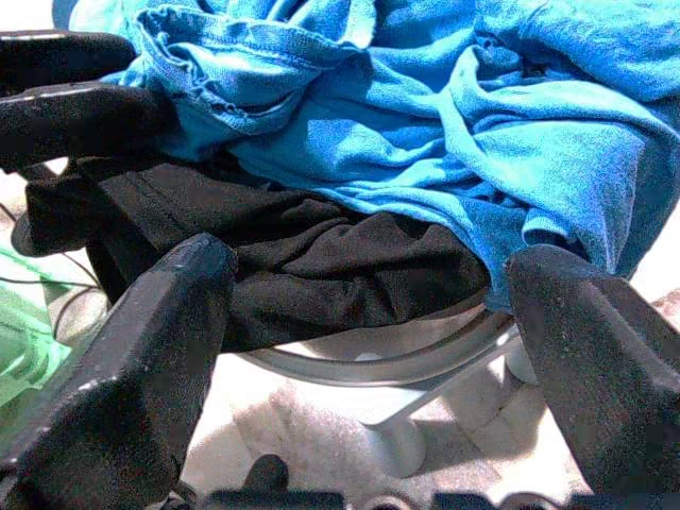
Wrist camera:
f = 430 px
distance camera point 566,54
[cm] Just the number.
16.6
As seen in the photo, which lies farther from the camera: point 243,101 or point 657,304?
point 657,304
which is nearer, point 230,41 or point 506,190
point 506,190
Report the point-to-point distance between the black cloth at 318,266 and point 634,215. [cm] Just the number.
11.8
How far is the black cloth at 318,266 from where the picture was taken, in cm? Just the number.
17.5
